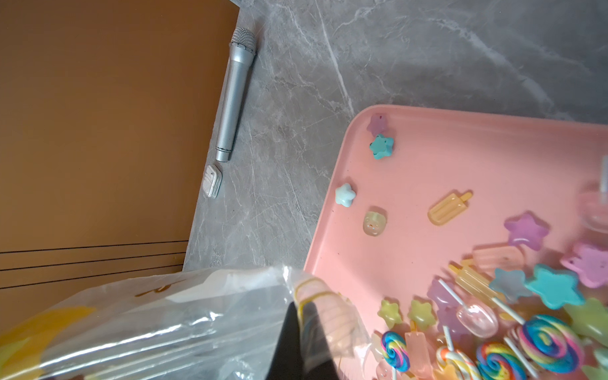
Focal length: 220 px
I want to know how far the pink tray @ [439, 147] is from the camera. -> About 19.2 centimetres
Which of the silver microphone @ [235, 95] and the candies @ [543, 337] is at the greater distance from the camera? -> The silver microphone
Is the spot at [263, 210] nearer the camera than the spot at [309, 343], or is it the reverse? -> The spot at [309, 343]
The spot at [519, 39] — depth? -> About 16.5 centimetres
